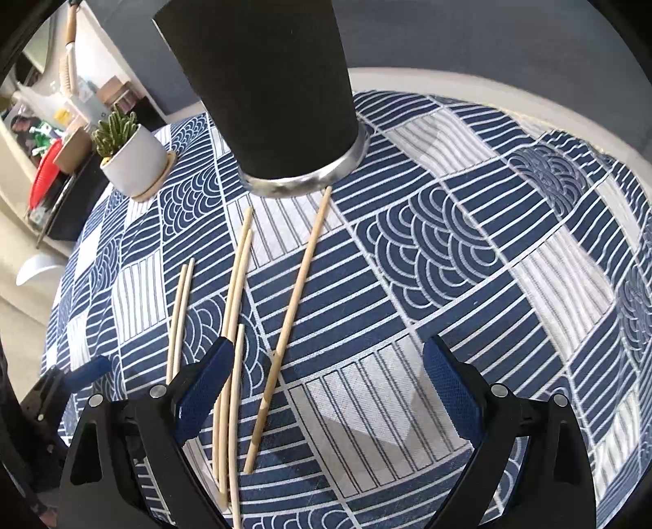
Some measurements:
**What is the depth value of the black cup at (269, 89)?**
Approx. 109 mm

**What is the depth value of the chopsticks at (235, 309)?**
Approx. 148 mm

**What is the depth value of the spot at (439, 324)?**
Approx. 120 mm

**What is the depth value of the spot at (341, 464)?**
Approx. 101 mm

**What is the depth value of the spot at (415, 463)?**
Approx. 93 mm

